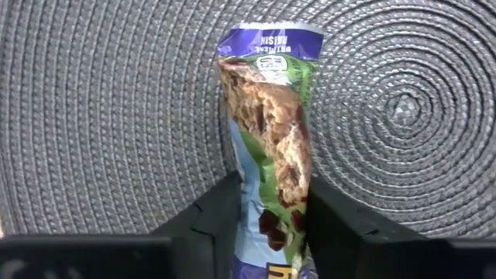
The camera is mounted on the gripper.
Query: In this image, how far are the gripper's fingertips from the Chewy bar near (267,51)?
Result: 5.6 centimeters
